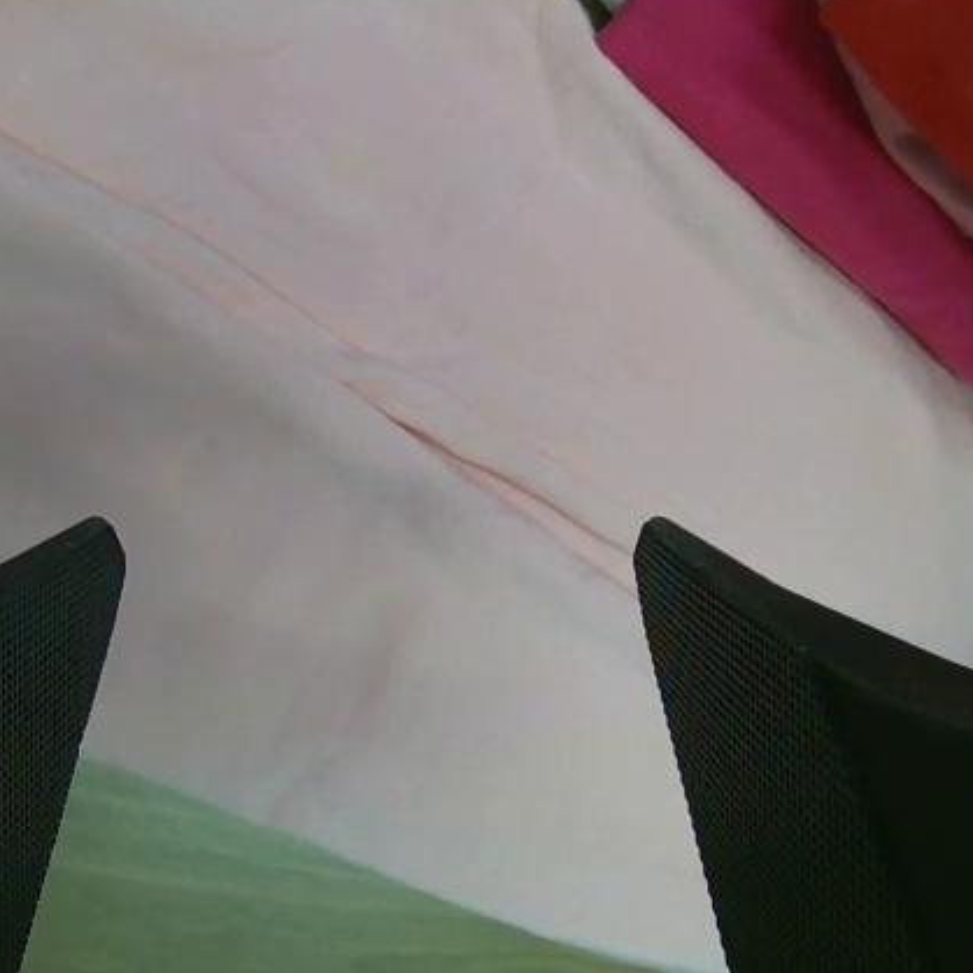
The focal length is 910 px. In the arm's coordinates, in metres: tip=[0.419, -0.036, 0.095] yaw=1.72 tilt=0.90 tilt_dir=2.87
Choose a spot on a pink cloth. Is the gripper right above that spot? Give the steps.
Pink cloth: at (718, 33)
Going straight down, the gripper lands at: (238, 486)
Offset right in the image ≈ 0.113 m
Offset up in the image ≈ 0.110 m
Image right, in the arm's axes = (cos(yaw), sin(yaw)) = (cos(1.72), sin(1.72)) = (-0.149, 0.989)
Image up, in the arm's axes = (-sin(yaw), cos(yaw)) = (-0.989, -0.149)
Move = offset right × image right + offset up × image up = 0.113 × (-0.149, 0.989) + 0.110 × (-0.989, -0.149) = (-0.126, 0.095) m
Goal = tip + move = (0.419, -0.036) + (-0.126, 0.095) = (0.293, 0.059) m
Length of the move = √((-0.126)² + 0.095²) = 0.158 m
Lined up (within 0.02 m)? 0.158 ≥ 0.02, so no
